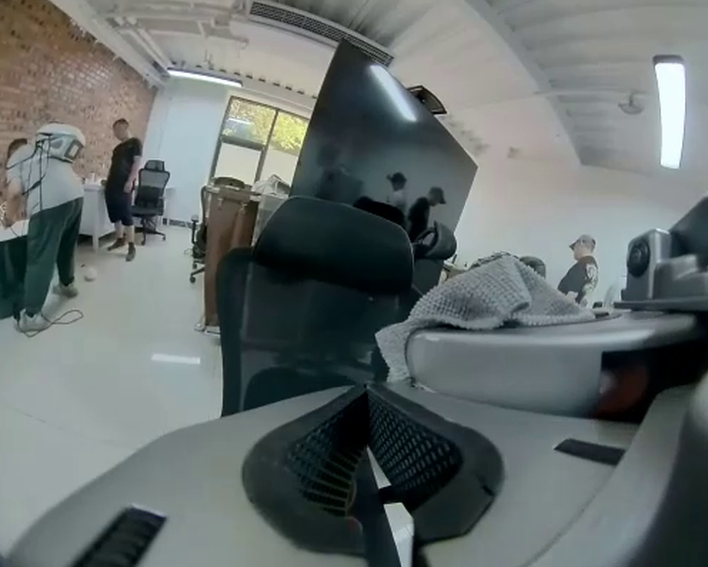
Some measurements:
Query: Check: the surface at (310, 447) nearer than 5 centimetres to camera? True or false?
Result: False
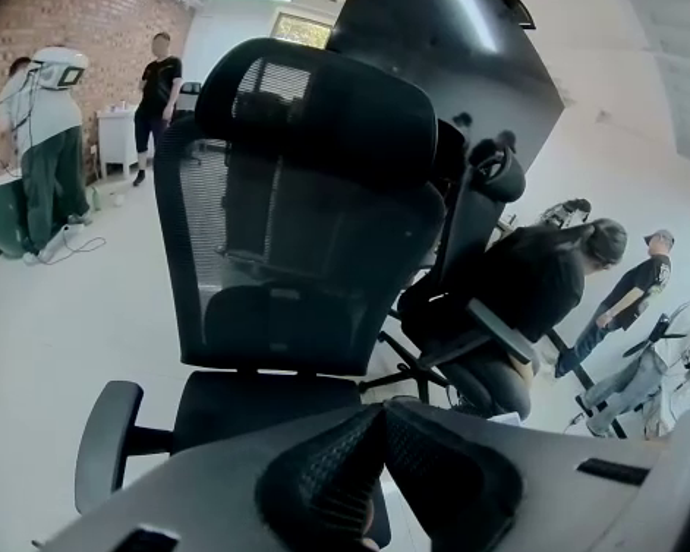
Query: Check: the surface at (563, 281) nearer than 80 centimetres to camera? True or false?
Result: True
